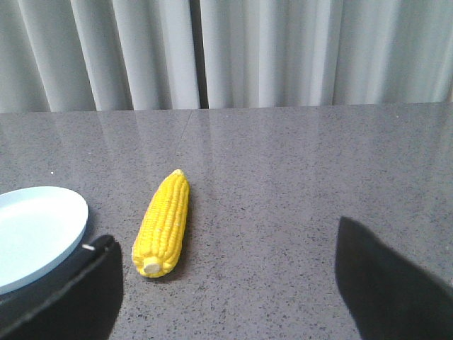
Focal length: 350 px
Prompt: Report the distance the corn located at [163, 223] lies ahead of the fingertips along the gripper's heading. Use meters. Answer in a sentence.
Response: Looking down the gripper's axis, the fingertips are behind the corn located at [163, 223] by 0.235 meters.

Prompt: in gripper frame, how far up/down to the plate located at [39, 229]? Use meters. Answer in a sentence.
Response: In the end effector's frame, the vertical correction needed to align with the plate located at [39, 229] is 0.166 meters down.

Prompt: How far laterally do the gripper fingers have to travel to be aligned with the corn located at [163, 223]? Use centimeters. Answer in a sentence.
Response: The left-right offset of the corn located at [163, 223] with respect to the end effector is 7.1 centimeters to the left.

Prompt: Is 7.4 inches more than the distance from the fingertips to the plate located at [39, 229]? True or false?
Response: False.

